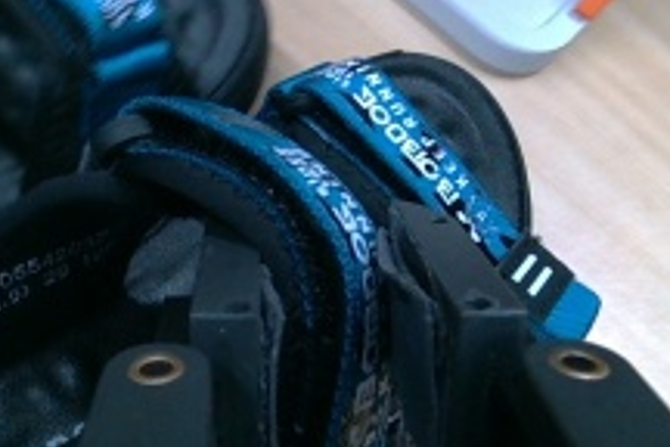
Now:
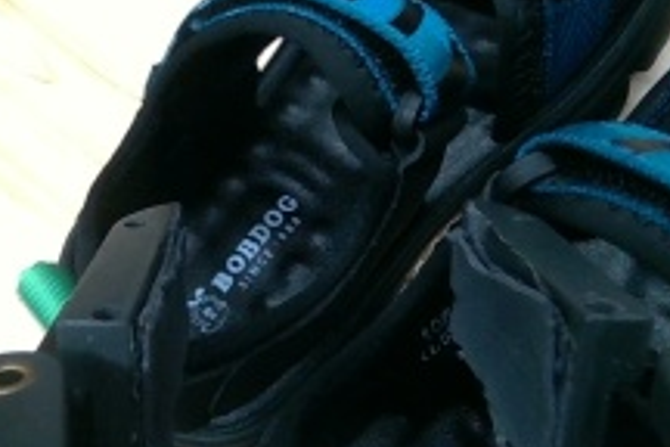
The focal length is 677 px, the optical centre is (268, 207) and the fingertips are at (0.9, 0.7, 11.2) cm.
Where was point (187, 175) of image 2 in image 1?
out of view
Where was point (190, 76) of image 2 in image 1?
out of view
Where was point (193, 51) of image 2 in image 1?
out of view
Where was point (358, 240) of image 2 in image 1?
out of view
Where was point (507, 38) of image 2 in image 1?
[44, 100]
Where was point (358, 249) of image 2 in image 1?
out of view
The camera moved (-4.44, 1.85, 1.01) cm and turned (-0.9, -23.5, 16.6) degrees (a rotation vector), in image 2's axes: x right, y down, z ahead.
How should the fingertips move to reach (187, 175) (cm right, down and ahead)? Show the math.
Same point in image 1: out of view, so can't triangulate
Estimated depth ≈ 16.5 cm
Right of the camera = (x − centre x) × depth ÷ focal length = (187 − 268) × 16.5 ÷ 677 = -2.0 cm
Down from the camera = (y − centre y) × depth ÷ focal length = (175 − 207) × 16.5 ÷ 677 = -0.8 cm
From the fingertips = (right, down, depth) − fingertips = (-2.0, -0.8, 16.5) − (0.9, 0.7, 11.2) = (-2.9, -1.5, 5.3) cm
Between the fingers? no
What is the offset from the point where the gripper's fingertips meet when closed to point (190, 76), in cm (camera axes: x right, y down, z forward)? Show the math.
Same point in image 1: out of view, so can't triangulate
Estimated depth ≈ 14.8 cm
Right of the camera = (x − centre x) × depth ÷ focal length = (190 − 268) × 14.8 ÷ 677 = -1.7 cm
Down from the camera = (y − centre y) × depth ÷ focal length = (76 − 207) × 14.8 ÷ 677 = -2.9 cm
From the fingertips = (right, down, depth) − fingertips = (-1.7, -2.9, 14.8) − (0.9, 0.7, 11.2) = (-2.6, -3.6, 3.6) cm
Between the fingers? no
